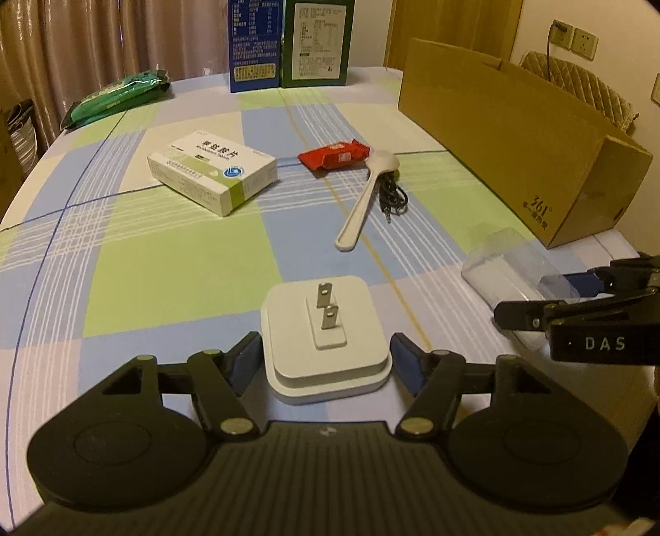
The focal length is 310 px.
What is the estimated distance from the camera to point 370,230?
0.804ft

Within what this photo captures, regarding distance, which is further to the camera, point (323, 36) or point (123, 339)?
point (323, 36)

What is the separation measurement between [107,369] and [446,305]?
22.4 cm

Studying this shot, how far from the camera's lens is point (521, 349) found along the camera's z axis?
0.17 metres

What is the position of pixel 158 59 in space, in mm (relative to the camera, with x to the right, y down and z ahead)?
(-754, -912, 992)

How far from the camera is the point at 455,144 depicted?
0.35 metres

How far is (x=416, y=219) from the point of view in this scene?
10.23 inches

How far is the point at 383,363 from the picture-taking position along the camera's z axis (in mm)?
135

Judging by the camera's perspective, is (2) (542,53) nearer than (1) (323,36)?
No

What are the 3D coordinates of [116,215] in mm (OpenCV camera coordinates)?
(-199, -45, 239)

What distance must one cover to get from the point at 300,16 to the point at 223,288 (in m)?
0.48

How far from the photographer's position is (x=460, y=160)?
1.155ft

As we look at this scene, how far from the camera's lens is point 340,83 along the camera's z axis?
517mm

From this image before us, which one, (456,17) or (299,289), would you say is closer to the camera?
(299,289)

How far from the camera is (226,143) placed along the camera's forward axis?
0.28 m

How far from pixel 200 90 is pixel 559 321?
0.62 m

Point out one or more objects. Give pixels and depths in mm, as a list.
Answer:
- tablecloth [173, 264]: 206 mm
- white charger [326, 338]: 137 mm

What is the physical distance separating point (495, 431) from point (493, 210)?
28.2cm
